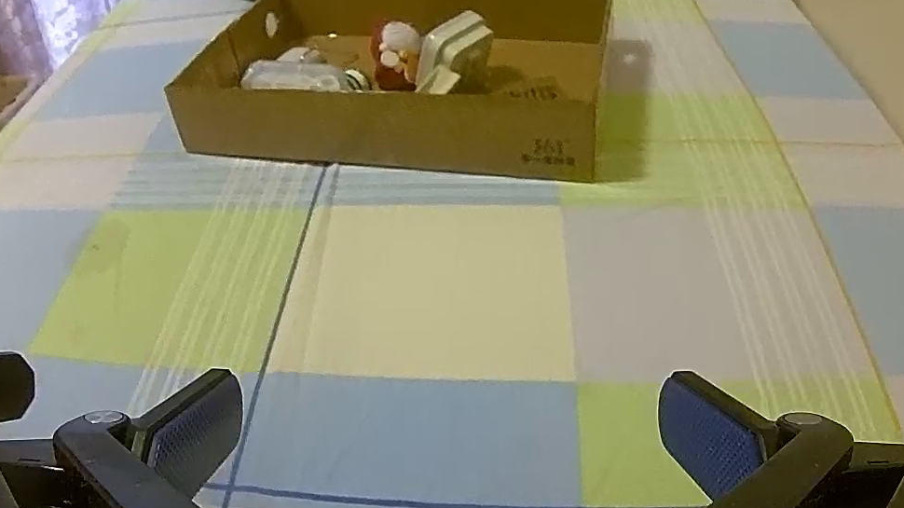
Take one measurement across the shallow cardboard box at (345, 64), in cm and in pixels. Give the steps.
Actual size ~ 34.8 cm
Edge pixels: (198, 54), (603, 82)
Size in the image = sqrt((603 - 198)**2 + (82 - 54)**2) = 406 px
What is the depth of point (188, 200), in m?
0.502
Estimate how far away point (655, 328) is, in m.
0.370
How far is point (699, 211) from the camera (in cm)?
44.1
